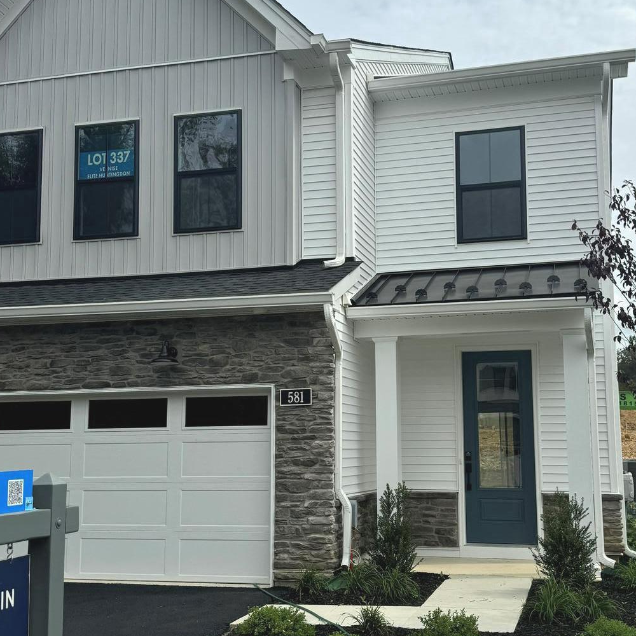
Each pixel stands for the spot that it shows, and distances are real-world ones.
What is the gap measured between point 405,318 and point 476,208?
2.36m

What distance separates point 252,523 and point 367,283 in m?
3.43

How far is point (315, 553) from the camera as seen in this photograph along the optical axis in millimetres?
9804

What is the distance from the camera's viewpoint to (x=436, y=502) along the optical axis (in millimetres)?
11575

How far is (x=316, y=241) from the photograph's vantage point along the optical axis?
11150mm

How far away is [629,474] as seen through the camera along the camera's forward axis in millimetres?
14795

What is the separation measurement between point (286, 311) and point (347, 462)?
188 cm

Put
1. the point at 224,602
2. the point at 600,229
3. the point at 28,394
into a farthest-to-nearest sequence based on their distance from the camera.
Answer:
the point at 28,394
the point at 224,602
the point at 600,229

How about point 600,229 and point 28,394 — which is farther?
point 28,394

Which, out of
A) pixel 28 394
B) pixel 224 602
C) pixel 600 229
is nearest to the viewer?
pixel 600 229

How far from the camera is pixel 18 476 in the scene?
11.2 feet

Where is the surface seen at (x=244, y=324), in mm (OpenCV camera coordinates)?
(-836, 66, 10336)

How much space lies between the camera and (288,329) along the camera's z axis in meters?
10.2

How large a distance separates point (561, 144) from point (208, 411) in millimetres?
5761

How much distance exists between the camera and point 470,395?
1172cm

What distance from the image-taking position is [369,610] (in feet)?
24.4

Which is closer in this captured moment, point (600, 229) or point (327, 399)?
point (600, 229)

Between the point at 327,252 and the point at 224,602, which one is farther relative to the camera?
the point at 327,252

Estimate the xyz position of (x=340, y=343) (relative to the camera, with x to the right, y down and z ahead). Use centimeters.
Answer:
(26, 28, 1018)

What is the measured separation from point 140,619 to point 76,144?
640 cm

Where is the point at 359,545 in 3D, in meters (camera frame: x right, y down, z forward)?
(0.47, 2.60, 10.42)

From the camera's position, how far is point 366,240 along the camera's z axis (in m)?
11.9

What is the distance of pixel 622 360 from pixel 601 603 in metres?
3.77
